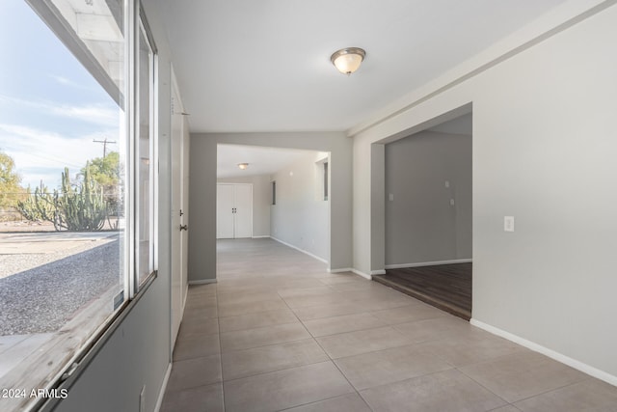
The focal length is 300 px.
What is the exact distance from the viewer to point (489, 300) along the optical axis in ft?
8.74

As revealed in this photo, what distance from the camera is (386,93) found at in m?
3.37

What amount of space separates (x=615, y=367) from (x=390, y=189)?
3447 mm

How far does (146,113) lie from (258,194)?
8.91 metres

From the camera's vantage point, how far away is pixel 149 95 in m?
1.71

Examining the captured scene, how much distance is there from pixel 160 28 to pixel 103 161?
1483 mm

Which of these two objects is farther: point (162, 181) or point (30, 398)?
point (162, 181)

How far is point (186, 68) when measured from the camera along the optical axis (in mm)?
2703

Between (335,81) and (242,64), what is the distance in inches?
37.4

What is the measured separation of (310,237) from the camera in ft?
22.3

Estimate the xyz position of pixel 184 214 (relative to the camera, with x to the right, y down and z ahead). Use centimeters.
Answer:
(-149, 10, 357)

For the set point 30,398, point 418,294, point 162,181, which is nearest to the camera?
point 30,398

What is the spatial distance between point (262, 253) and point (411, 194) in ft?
12.0

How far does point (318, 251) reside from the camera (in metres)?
6.32

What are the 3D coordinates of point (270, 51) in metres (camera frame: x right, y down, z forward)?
(-0.31, -1.27, 2.45)

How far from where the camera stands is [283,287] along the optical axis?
4.13m

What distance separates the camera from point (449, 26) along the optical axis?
2150mm

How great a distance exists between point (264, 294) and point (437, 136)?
4.03 metres

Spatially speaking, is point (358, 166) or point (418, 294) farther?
point (358, 166)

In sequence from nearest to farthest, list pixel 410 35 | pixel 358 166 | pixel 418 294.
pixel 410 35
pixel 418 294
pixel 358 166

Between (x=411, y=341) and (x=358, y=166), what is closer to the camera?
(x=411, y=341)

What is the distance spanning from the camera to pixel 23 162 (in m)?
0.54

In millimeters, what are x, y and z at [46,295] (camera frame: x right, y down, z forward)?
(-526, 180, 598)
